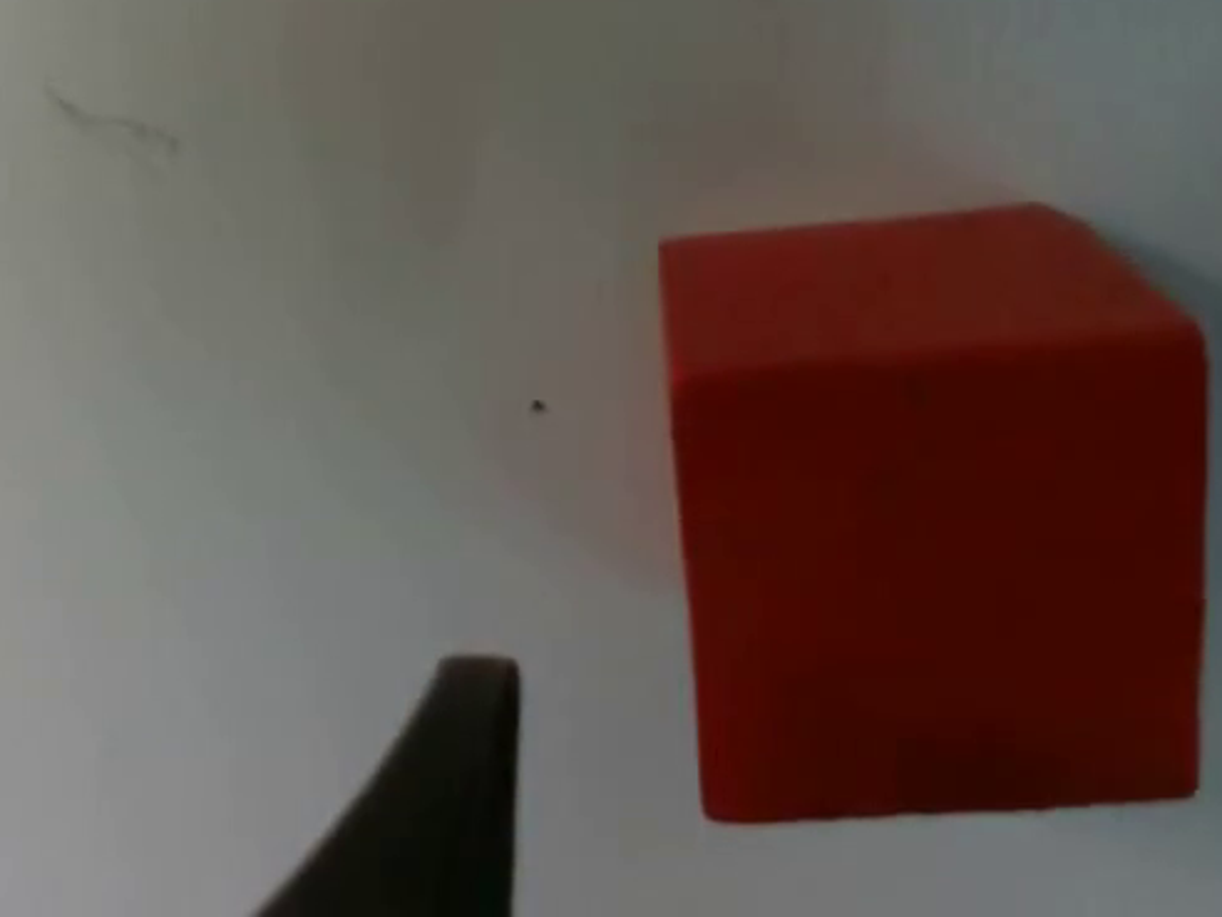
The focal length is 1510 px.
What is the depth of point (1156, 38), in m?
0.180
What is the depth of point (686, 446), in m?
0.142
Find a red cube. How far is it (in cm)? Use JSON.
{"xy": [932, 508], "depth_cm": 14.2}
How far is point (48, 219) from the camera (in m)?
0.194
